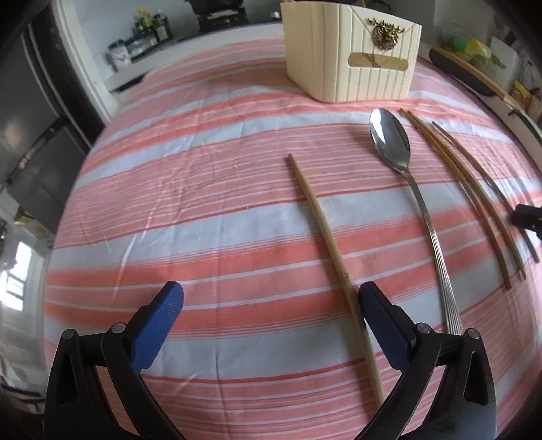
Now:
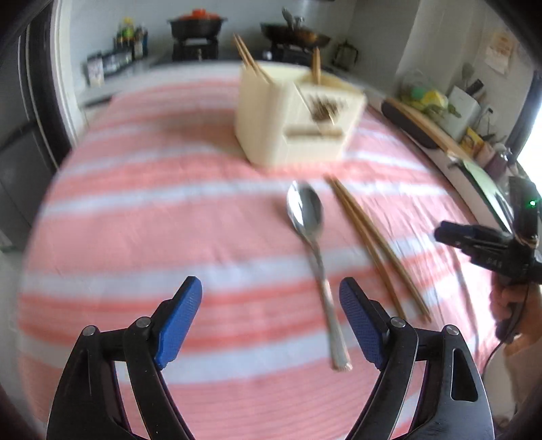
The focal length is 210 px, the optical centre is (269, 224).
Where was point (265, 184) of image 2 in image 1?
[335, 113]
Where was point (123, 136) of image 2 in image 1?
[160, 98]
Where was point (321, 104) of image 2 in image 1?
[381, 28]
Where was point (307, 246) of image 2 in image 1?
[402, 179]
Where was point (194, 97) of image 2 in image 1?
[234, 55]
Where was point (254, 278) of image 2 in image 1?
[344, 218]
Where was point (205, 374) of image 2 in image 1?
[276, 362]
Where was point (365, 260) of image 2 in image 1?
[462, 199]
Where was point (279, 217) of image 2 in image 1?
[360, 146]
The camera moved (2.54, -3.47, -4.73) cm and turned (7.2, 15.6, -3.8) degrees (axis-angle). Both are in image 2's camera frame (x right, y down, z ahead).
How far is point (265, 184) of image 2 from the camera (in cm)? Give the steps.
Same point in image 1: (335, 113)
Lens distortion: too large to triangulate
Depth ≈ 26.4 cm
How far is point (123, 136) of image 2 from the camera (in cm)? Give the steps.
Same point in image 1: (160, 98)
Lens distortion: too large to triangulate
Depth ≈ 28.5 cm
